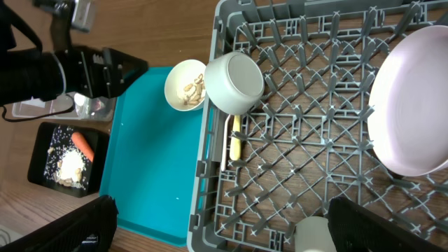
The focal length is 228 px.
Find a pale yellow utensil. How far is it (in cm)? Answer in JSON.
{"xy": [236, 150], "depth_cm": 44.8}
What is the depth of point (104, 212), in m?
0.086
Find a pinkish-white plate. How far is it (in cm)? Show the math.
Location: (413, 105)
Opposite edges: (407, 35), (407, 176)
Apparent size = 176 - 35 = 141 px
Actual size: about 18.4 cm
Distance from the camera = focal length * actual size / apparent size = 228 * 18.4 / 141 = 29.8 cm
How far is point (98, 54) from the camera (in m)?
0.305
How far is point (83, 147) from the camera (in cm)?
63.0
